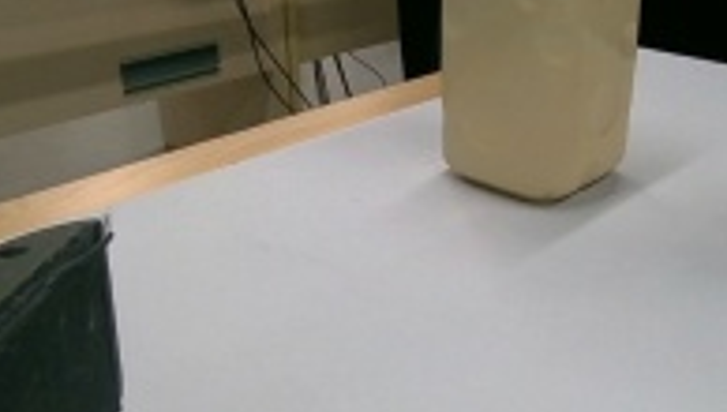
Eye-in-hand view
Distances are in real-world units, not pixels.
### Measure how far the spot at pixel (159,234) and the spot at pixel (417,260) are from each other.
Approximately 5.1 in

### Measure how far the spot at pixel (222,95) and the spot at pixel (676,140) are from each other.
Approximately 61.5 in

### Measure how far the spot at pixel (567,95) and the spot at pixel (586,28) are from each other.
Approximately 1.3 in

### Verify: the spot at pixel (586,28) has smaller depth from the camera than the spot at pixel (676,140).
Yes

### Find which of the spot at pixel (305,16) and the spot at pixel (159,234) lies farther from the camera.
The spot at pixel (305,16)

### For the spot at pixel (417,260) and the spot at pixel (222,95), which is farther from the camera?
The spot at pixel (222,95)

### What's the depth to the spot at pixel (567,95)?
Approximately 15.0 in

